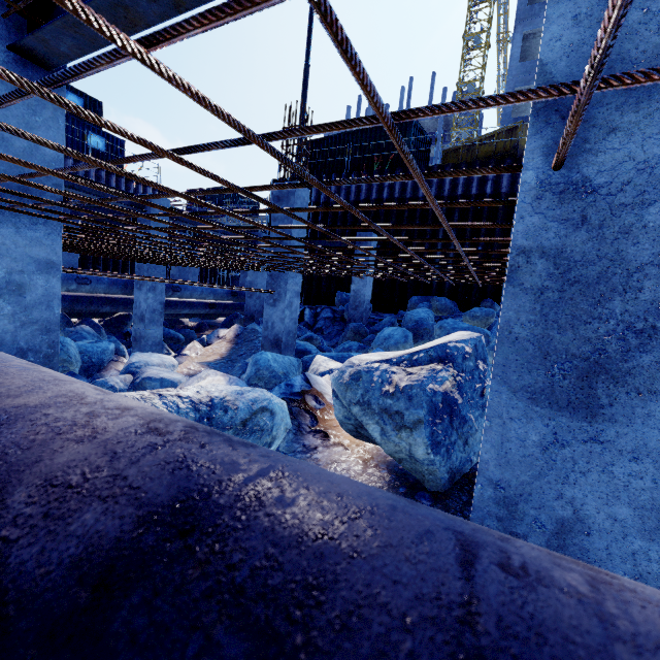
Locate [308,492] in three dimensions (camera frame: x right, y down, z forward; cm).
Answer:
(-3, 23, 47)

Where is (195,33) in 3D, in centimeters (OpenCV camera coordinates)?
(-29, -64, 71)

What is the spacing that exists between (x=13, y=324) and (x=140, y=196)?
244 cm

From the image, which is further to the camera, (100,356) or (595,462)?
(100,356)

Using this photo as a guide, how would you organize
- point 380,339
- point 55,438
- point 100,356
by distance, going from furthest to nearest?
point 380,339 > point 100,356 > point 55,438

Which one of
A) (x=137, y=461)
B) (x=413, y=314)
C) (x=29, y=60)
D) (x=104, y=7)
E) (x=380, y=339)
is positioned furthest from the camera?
(x=413, y=314)

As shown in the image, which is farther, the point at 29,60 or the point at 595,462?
the point at 29,60

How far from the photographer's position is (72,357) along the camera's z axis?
5.99m

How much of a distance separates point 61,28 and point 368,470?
4281mm

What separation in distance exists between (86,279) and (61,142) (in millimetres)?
8106

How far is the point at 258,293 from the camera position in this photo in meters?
14.4

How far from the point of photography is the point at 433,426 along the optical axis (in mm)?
1844

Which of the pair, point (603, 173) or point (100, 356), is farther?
point (100, 356)

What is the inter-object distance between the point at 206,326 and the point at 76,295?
5984 mm

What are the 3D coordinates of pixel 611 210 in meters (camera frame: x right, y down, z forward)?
(0.89, -0.38, 1.04)

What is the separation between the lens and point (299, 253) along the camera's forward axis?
3.90 meters

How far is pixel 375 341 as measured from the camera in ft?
31.9

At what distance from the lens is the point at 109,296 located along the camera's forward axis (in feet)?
37.7

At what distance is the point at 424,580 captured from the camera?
13.2 inches

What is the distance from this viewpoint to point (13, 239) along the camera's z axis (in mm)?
3303

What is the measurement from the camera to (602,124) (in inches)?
41.2

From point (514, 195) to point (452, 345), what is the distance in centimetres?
1247

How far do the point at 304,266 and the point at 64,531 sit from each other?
551 cm
